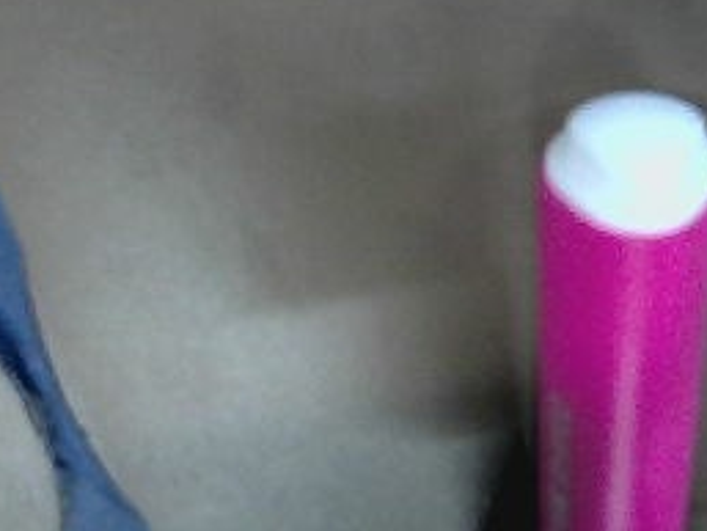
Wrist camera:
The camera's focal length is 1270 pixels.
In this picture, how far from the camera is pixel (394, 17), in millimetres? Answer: Roughly 106 millimetres from the viewpoint.
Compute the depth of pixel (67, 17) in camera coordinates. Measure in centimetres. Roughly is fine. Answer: 11 centimetres or so.
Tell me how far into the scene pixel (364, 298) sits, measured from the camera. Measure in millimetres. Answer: It's about 126 millimetres away.
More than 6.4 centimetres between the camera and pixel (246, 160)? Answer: yep
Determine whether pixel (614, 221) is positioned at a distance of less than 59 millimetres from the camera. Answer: nope
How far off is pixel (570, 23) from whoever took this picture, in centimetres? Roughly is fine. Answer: Estimated at 11 centimetres.
